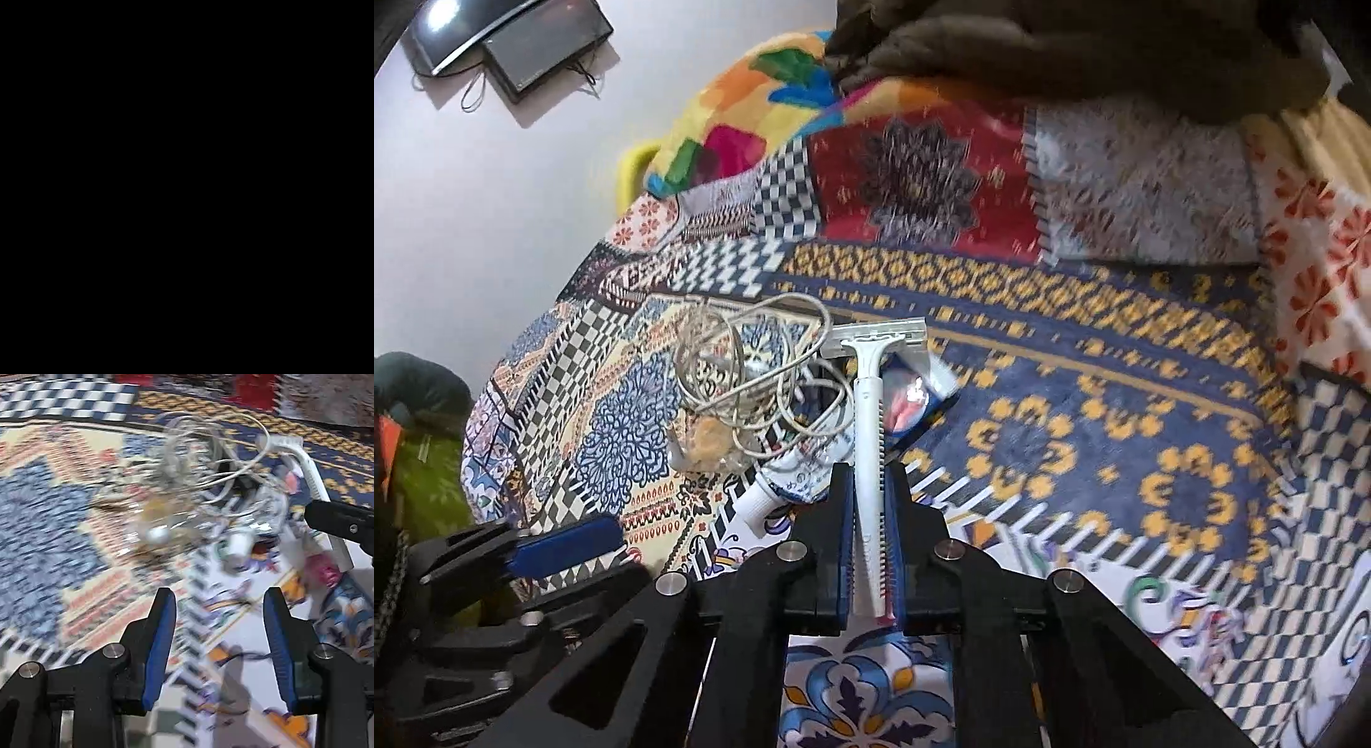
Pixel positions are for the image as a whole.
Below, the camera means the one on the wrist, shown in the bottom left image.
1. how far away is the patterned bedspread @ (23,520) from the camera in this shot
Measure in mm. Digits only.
172
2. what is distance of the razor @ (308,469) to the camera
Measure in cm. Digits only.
16.7
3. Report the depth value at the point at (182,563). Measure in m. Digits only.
0.175
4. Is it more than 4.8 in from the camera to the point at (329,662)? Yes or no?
No
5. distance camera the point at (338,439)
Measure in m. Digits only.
0.246
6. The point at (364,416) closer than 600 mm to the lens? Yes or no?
Yes
